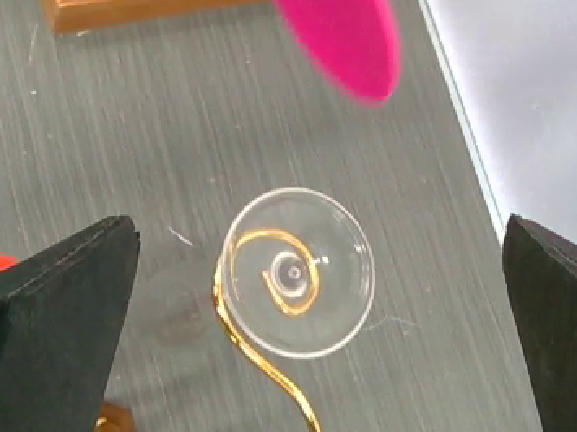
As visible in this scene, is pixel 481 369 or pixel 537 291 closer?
pixel 537 291

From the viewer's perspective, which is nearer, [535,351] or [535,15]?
[535,351]

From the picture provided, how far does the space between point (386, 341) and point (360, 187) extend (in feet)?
0.469

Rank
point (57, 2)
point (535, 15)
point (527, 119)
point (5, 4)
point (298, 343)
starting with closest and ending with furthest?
point (298, 343), point (57, 2), point (5, 4), point (535, 15), point (527, 119)

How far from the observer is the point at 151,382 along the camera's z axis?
492 millimetres

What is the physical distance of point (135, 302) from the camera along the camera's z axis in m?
0.499

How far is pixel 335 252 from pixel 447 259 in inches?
14.81

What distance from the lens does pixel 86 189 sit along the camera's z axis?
502mm

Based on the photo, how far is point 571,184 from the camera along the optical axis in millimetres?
602

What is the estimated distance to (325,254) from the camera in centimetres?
27.9

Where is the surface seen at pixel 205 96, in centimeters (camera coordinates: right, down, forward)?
(-7.2, -10.5, 55.9)

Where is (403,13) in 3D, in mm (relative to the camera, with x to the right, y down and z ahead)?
(127, -222, 679)

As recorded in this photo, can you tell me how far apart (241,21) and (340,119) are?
13.2cm

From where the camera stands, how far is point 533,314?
0.128 meters

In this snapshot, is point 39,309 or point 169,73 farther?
point 169,73

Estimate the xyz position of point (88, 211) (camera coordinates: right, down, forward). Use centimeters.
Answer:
(-15.2, -0.4, 49.9)

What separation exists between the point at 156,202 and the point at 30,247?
3.91 inches

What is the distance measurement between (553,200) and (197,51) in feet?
1.230

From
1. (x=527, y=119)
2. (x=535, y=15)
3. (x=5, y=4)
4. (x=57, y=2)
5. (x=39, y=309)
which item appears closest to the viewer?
(x=39, y=309)

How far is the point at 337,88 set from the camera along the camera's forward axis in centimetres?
61.9

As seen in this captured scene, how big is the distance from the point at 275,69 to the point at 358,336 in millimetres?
257

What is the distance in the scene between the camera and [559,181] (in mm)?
612

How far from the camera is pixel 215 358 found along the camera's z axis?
20.28 inches
